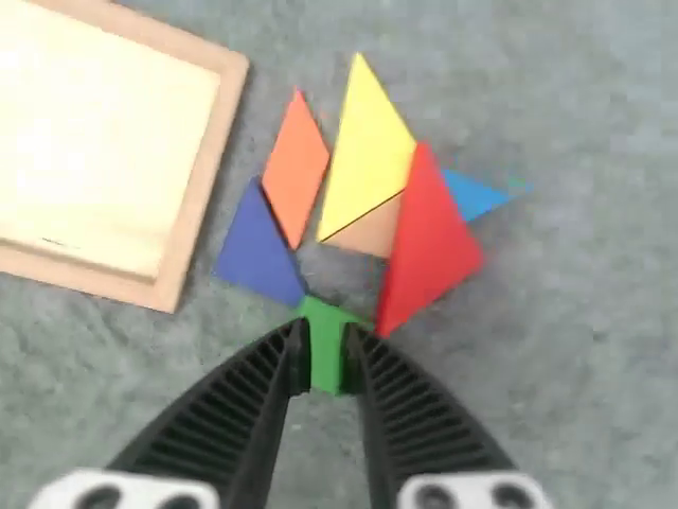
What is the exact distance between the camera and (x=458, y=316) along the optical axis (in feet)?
0.785

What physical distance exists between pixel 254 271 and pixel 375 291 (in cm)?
5.9

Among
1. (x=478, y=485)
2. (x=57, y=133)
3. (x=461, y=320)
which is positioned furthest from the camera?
(x=461, y=320)

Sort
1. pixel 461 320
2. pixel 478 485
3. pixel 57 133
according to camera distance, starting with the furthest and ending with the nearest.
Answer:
pixel 461 320, pixel 57 133, pixel 478 485

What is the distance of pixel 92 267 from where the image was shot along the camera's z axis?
19.9 centimetres

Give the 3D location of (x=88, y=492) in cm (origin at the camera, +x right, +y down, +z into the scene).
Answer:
(-3.5, 3.5, 6.9)

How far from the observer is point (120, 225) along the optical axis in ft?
0.670

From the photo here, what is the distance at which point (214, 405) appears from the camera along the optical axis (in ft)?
0.316

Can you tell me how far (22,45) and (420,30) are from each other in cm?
18.2

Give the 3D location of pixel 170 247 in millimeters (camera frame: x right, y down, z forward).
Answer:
(-70, 0, 206)

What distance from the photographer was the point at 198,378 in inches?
8.24

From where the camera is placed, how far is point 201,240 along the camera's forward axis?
215 mm

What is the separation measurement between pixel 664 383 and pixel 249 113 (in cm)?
26.0

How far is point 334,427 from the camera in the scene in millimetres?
221

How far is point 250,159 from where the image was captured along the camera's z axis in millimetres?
223

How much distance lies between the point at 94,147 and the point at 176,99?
1.59 inches

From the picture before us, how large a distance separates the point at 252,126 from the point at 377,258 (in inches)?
3.38

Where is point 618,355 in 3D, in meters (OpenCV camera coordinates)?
(0.151, 0.057, 0.256)

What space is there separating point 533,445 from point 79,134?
0.256 metres

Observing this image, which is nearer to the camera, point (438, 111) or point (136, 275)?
point (136, 275)

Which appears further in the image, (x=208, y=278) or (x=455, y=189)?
(x=455, y=189)

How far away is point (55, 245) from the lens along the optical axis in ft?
0.641

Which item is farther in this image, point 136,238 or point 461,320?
point 461,320
